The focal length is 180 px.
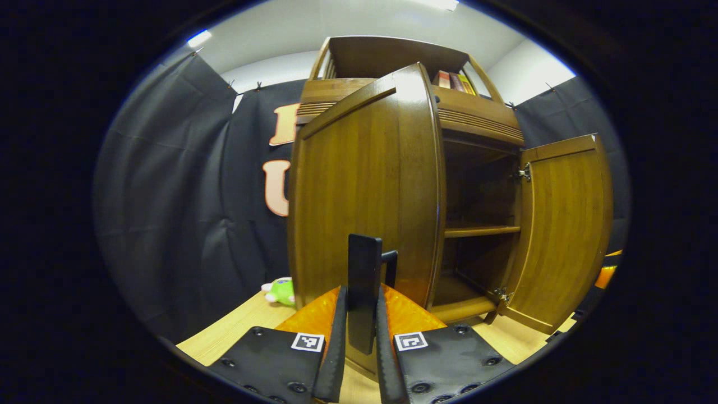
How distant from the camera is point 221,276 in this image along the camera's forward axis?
0.64 metres

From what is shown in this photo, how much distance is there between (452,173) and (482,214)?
225 mm

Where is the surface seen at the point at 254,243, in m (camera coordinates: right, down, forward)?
(-0.590, 0.247, 0.872)

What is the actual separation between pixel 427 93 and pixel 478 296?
0.64m

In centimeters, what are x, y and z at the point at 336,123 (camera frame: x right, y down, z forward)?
(-3.5, -14.2, 25.1)

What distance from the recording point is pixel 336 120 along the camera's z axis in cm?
25.1

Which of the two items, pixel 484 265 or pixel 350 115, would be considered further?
pixel 484 265

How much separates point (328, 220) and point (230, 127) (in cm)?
105.2

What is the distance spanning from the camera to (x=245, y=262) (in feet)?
2.62

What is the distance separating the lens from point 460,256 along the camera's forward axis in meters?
0.66

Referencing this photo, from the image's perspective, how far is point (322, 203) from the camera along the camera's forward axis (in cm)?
27.2

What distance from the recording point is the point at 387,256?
147 mm

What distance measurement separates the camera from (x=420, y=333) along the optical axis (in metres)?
0.06

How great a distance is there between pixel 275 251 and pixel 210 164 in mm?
643

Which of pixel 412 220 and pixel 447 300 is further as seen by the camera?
pixel 447 300

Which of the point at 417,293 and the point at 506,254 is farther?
the point at 506,254

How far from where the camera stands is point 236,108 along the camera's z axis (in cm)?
81.0
